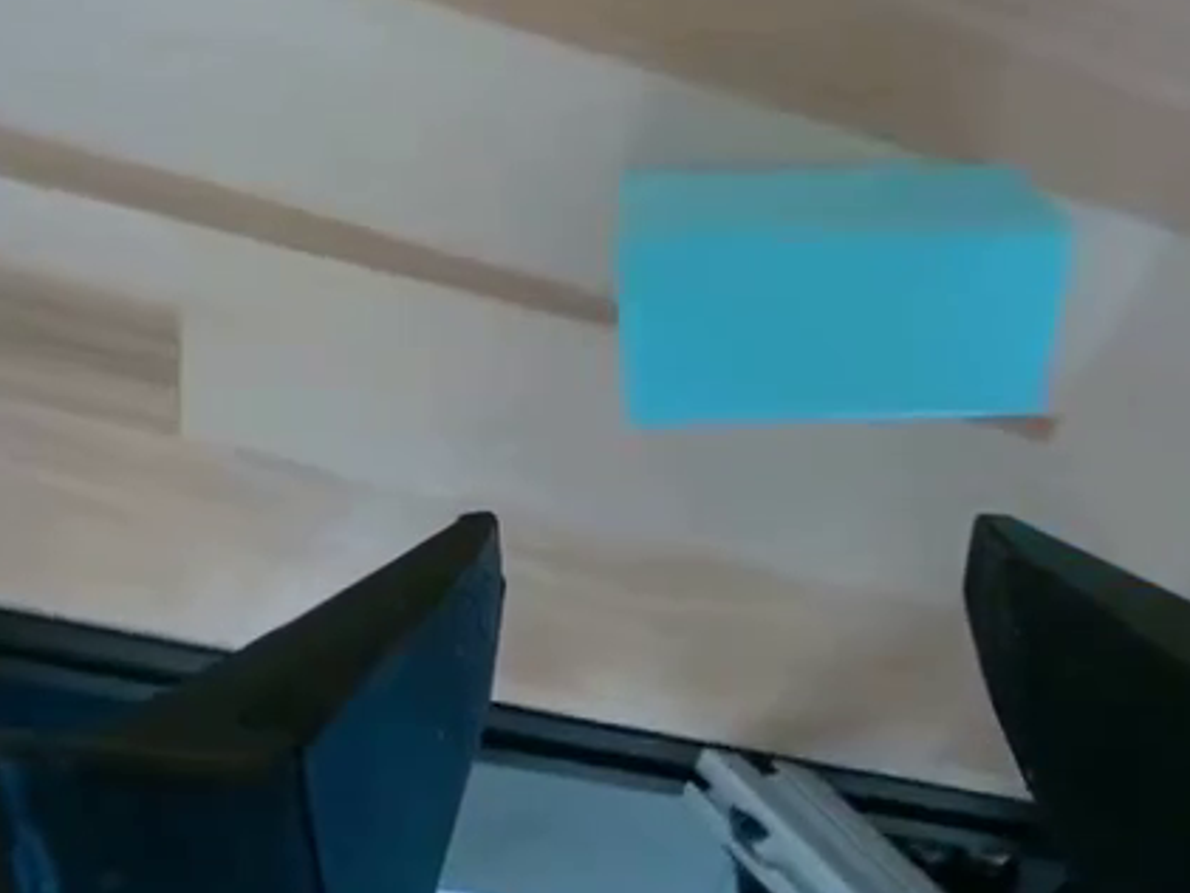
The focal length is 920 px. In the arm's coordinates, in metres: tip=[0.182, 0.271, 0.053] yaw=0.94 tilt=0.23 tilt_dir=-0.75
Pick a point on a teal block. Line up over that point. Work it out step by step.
Teal block: pixel (840, 289)
Spot straight below the gripper: (731, 446)
Offset right in the image ≈ 0.013 m
Offset up in the image ≈ 0.023 m
Image right, in the arm's axes = (cos(yaw), sin(yaw)) = (cos(0.94), sin(0.94)) = (0.590, 0.808)
Image up, in the arm's axes = (-sin(yaw), cos(yaw)) = (-0.808, 0.590)
Move = offset right × image right + offset up × image up = 0.013 × (0.590, 0.808) + 0.023 × (-0.808, 0.590) = (-0.011, 0.024) m
New position = tip + move = (0.182, 0.271) + (-0.011, 0.024) = (0.171, 0.295) m
Length of the move = √((-0.011)² + 0.024²) = 0.026 m
Lined up before moving (within 0.02 m)? 0.026 ≥ 0.02, so no
